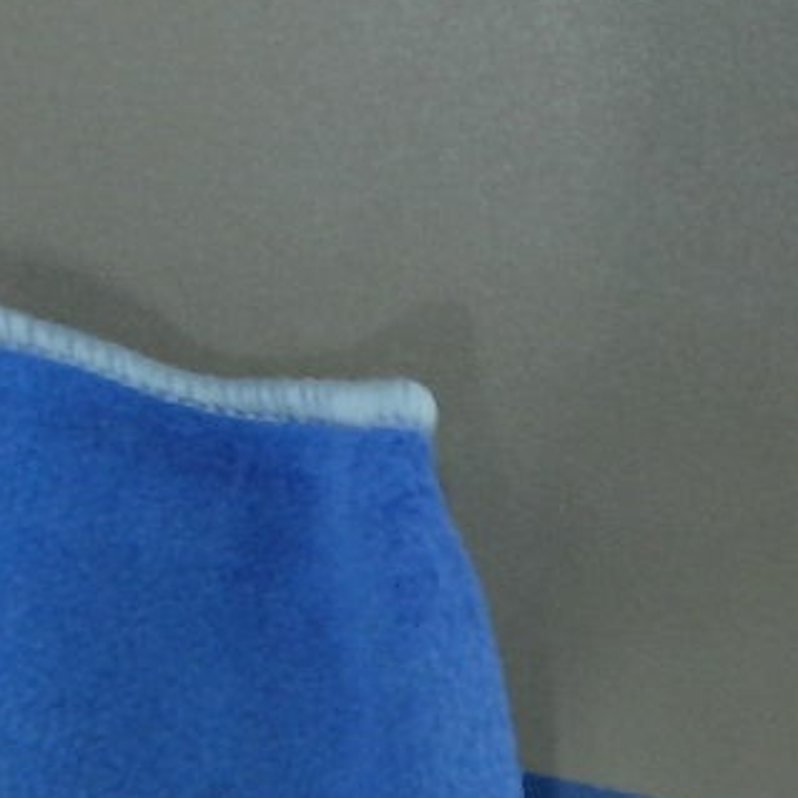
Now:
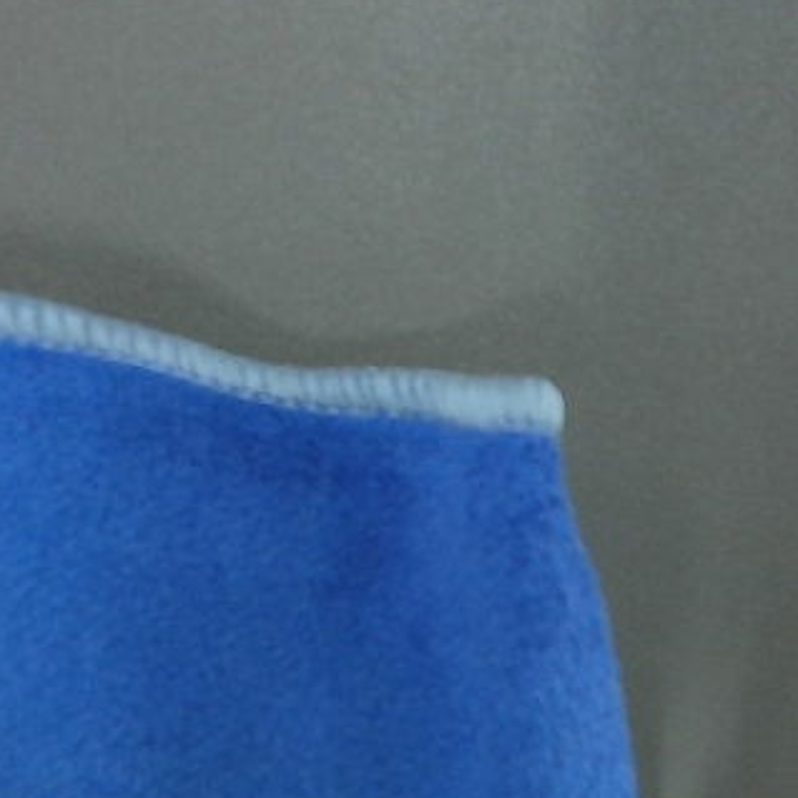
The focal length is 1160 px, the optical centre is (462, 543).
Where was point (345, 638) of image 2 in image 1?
[256, 613]
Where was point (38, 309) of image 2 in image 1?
out of view
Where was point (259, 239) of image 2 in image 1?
[190, 249]
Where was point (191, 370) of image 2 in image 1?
[123, 373]
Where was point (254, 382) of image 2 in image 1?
[180, 388]
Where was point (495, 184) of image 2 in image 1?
[405, 203]
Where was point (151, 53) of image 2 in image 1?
[95, 78]
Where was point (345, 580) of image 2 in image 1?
[257, 561]
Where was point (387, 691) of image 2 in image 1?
[293, 662]
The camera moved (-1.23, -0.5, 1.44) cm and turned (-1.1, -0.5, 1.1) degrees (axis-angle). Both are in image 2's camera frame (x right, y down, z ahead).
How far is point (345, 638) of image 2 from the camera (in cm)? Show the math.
Same point in image 1: (256, 613)
Lens distortion: small
Without the rotation = (256, 613) rotated by (1.1, 0.5, -1.1) degrees = (268, 594)
Disparity in x = 268 - 345 = -77 px
Pixels from centre = 268 - 462 = -194 px
Depth = (focal length * move right - pixels from centre * move ahead) / disparity = (1160 * (-1.23) - (-194) * 1.44) / (-77) = (-1426.8 - (-279.36)) / (-77) = -1147.44 / (-77) = 14.9 cm
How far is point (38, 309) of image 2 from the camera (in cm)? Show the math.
Same point in image 1: out of view, so can't triangulate
Estimated depth ≈ 15.3 cm
